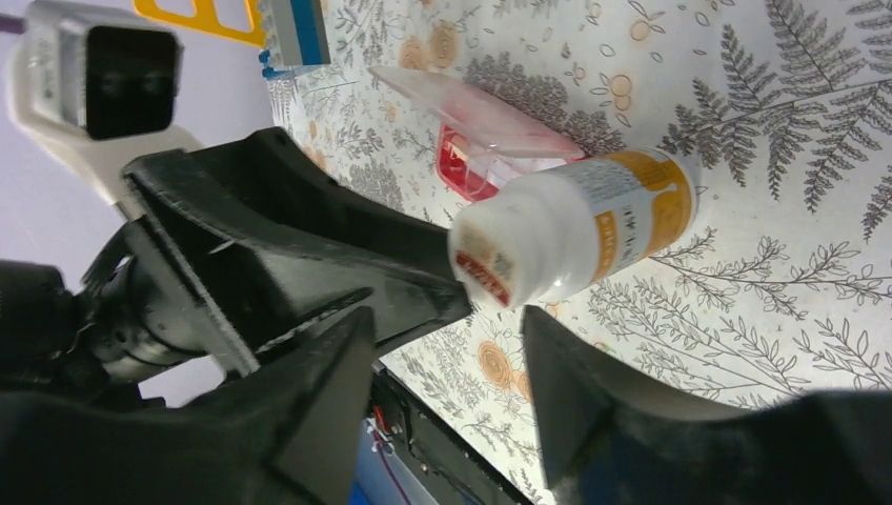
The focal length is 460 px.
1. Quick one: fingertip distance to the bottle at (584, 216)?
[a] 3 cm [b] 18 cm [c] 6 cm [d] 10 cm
c
